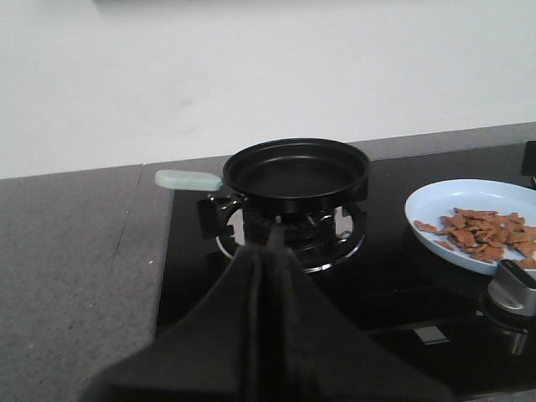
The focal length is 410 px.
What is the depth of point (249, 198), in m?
0.414
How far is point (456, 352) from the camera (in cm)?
33.2
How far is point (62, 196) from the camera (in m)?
0.627
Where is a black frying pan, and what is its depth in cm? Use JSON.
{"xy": [296, 175], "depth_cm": 51.3}
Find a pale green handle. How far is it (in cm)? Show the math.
Location: (168, 179)
Opposite edges: (155, 179), (221, 181)
Apparent size = √((221 - 155)² + (181 - 179)²) = 66 px
Physical size ≈ 6.4 cm
Distance from the camera = focal length × physical size / apparent size = 410 × 6.4 / 66 = 39.8 cm
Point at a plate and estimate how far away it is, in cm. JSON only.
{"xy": [434, 200], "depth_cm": 52.1}
